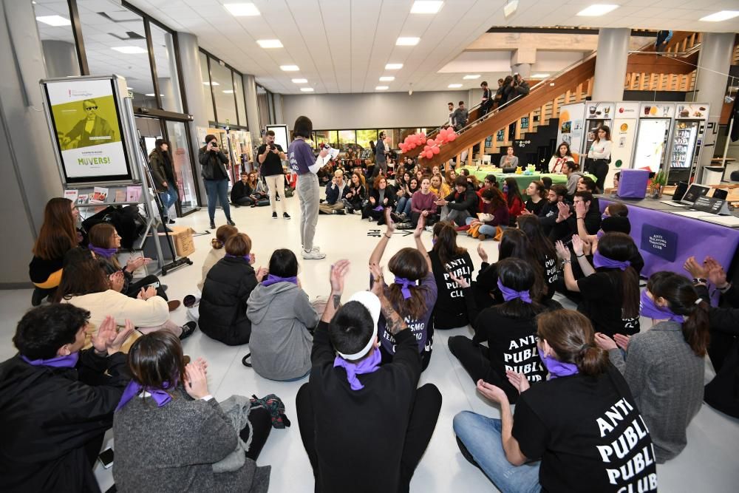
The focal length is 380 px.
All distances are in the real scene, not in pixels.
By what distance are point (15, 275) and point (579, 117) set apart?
35.2ft

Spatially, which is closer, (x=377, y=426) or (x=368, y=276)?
(x=377, y=426)

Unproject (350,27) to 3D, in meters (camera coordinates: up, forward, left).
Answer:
(4.48, 7.84, 0.39)

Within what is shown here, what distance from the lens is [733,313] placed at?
6.75 ft

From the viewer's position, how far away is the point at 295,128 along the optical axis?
4.94 metres

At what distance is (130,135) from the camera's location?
411 centimetres

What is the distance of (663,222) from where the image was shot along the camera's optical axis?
3984mm

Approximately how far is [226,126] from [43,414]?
10.8 metres

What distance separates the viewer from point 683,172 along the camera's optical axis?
32.8ft

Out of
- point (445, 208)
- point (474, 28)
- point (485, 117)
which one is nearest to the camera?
point (445, 208)

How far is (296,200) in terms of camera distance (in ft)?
34.4

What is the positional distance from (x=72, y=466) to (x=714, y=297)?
13.4 feet

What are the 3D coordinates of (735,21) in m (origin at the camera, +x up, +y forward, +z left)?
(4.84, 8.23, -7.86)

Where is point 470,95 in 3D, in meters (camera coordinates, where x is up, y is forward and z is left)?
(7.32, 18.59, -4.90)

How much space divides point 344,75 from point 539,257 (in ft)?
40.1

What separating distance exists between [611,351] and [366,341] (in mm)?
1548

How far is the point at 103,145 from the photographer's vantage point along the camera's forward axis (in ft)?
13.6

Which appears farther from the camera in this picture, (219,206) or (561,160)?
(219,206)

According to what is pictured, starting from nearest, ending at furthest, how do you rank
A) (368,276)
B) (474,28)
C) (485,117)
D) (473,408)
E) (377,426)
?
(377,426)
(473,408)
(368,276)
(474,28)
(485,117)

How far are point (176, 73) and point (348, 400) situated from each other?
29.6 ft

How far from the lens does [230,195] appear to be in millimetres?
10461

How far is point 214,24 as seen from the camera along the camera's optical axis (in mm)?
7410

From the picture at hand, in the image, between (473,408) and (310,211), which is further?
(310,211)
